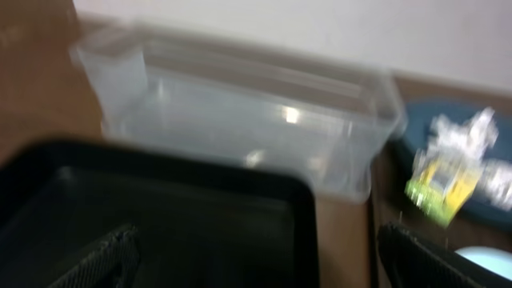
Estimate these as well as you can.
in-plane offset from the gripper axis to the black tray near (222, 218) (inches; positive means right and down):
(-1.3, 4.0)
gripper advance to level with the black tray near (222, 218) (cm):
12.1
